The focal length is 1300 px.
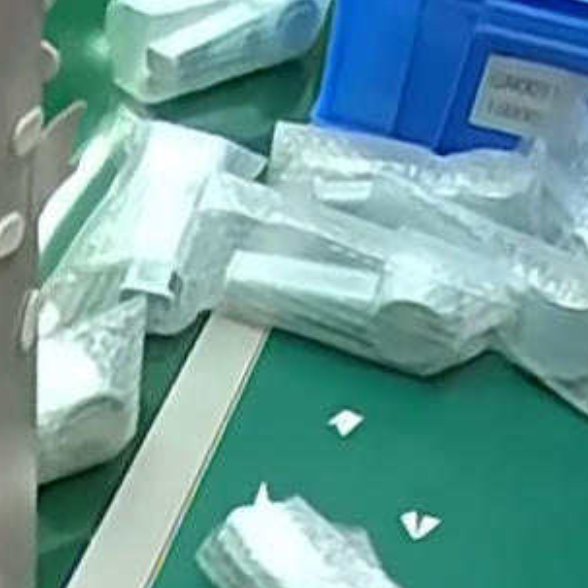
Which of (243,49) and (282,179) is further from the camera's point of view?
(243,49)

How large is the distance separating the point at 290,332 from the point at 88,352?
164 millimetres

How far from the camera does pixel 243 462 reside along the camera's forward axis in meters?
0.79

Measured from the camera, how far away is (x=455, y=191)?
0.93 metres

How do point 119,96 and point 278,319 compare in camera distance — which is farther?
point 119,96

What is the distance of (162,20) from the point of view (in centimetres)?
105.4

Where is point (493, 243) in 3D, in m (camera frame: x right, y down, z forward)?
(0.126, -0.031, 0.857)

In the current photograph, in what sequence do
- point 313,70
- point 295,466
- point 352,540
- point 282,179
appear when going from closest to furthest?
1. point 352,540
2. point 295,466
3. point 282,179
4. point 313,70

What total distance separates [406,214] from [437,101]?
223 mm

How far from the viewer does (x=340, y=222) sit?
843 mm

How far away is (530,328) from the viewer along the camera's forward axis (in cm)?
84.9

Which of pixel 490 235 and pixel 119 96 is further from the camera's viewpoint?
pixel 119 96

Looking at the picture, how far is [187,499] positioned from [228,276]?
169 mm

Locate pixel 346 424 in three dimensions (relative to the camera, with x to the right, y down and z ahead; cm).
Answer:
(3.3, 8.1, 81.5)

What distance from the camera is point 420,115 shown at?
108.5 cm

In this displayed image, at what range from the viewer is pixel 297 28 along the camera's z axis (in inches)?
44.01

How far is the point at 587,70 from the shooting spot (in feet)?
3.19

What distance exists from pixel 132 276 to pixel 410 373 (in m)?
0.19

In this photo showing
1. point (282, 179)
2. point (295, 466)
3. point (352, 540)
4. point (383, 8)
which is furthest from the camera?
point (383, 8)

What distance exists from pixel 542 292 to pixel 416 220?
3.68 inches

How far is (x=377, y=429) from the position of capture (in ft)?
2.68

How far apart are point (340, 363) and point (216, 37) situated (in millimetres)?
360

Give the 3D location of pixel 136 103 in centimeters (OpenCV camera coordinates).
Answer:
(-13.1, -15.7, 109.2)
